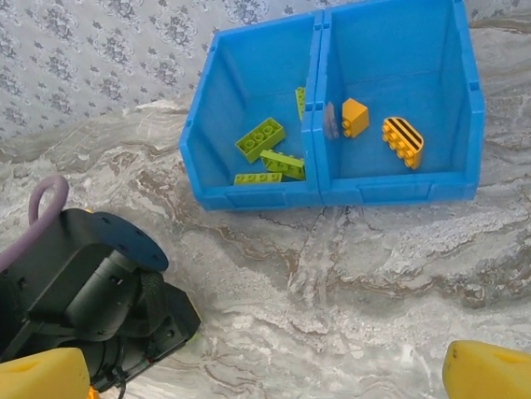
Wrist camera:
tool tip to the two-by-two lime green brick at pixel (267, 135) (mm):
437
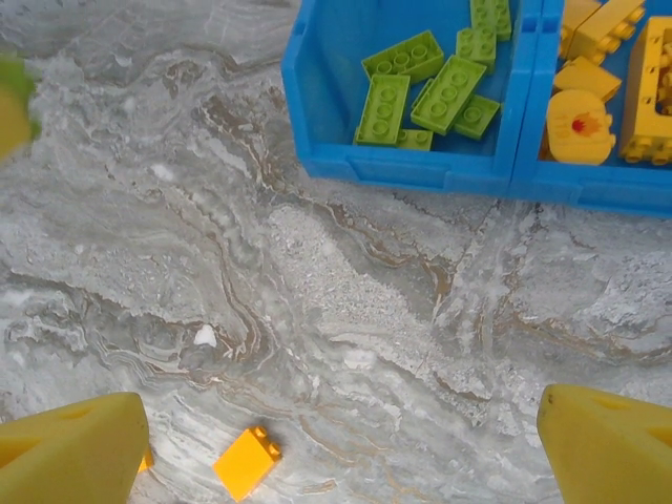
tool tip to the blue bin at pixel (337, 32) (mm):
304
